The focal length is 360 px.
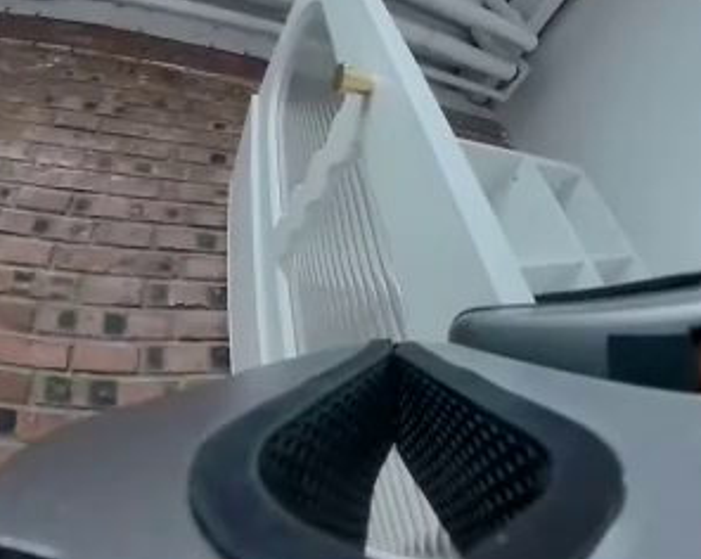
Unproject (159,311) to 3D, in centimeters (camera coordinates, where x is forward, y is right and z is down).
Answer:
(64.3, -34.6, 7.0)

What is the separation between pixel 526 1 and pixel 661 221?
3.808 feet

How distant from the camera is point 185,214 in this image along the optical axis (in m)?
0.74

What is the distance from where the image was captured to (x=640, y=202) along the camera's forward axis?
41.19 inches

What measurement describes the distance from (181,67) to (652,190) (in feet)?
5.42

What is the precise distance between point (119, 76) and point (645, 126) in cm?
175.2

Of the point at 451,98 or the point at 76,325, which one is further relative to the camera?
the point at 451,98

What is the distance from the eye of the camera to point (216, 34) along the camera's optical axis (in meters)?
0.98

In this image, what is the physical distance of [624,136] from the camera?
1.05 m

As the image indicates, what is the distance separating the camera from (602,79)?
42.14 inches

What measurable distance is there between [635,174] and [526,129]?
0.59 meters

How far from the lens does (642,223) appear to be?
1052mm

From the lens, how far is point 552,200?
76.8 centimetres

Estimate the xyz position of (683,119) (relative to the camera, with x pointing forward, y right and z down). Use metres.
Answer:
(0.834, 1.148, -0.476)

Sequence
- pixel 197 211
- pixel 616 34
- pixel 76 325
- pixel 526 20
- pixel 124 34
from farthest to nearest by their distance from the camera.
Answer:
pixel 526 20
pixel 616 34
pixel 124 34
pixel 197 211
pixel 76 325

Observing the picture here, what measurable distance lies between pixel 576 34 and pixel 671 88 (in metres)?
0.53

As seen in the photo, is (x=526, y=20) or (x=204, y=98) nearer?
(x=204, y=98)

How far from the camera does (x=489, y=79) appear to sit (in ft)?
4.26

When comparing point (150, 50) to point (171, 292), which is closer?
point (171, 292)

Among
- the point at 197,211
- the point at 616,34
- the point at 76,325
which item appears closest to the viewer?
the point at 76,325

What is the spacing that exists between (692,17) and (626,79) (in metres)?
0.35

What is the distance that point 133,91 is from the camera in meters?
0.80

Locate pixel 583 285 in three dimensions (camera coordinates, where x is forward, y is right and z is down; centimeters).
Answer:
(70.9, 51.0, 3.7)
